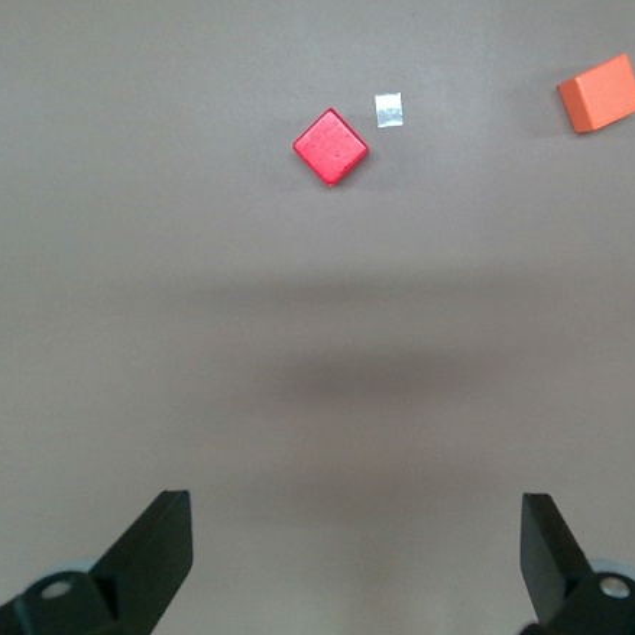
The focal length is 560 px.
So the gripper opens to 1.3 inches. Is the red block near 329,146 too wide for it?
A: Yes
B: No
A
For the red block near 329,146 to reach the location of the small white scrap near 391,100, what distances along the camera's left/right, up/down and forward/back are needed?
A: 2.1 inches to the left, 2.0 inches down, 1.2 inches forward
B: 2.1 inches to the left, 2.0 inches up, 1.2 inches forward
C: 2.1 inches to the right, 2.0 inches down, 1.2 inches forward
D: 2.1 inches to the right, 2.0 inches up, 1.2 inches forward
D
